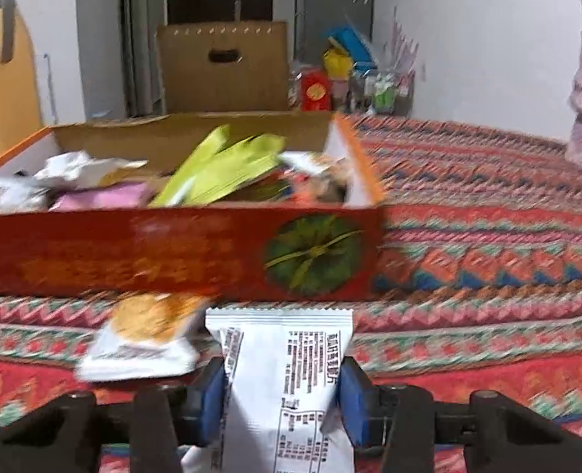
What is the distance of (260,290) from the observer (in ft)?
0.84

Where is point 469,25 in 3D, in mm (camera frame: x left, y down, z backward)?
(-644, -777, -1288)

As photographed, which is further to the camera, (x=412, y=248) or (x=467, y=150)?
(x=467, y=150)

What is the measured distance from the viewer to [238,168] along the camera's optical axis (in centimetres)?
23.1

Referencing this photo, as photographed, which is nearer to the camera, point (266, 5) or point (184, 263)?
point (184, 263)

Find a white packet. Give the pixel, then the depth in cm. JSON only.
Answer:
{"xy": [288, 386], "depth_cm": 12.8}

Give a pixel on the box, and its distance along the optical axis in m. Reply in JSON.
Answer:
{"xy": [147, 251], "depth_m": 0.238}

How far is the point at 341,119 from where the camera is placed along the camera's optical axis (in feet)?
1.30

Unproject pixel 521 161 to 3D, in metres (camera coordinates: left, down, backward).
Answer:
(-0.345, -0.118, -0.555)

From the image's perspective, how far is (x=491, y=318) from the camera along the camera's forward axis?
25.1 cm

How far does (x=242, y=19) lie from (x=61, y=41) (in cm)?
247.7

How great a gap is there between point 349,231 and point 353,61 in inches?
101.03

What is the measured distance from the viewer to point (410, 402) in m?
0.09

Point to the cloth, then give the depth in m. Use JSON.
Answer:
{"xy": [507, 268], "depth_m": 0.304}

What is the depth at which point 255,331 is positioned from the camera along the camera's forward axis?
0.15m

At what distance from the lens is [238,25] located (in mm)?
1137

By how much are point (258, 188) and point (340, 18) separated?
2.95 metres

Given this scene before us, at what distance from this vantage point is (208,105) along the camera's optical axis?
1.16m

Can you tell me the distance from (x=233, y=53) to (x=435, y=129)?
746 mm

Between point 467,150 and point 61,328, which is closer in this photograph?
point 61,328
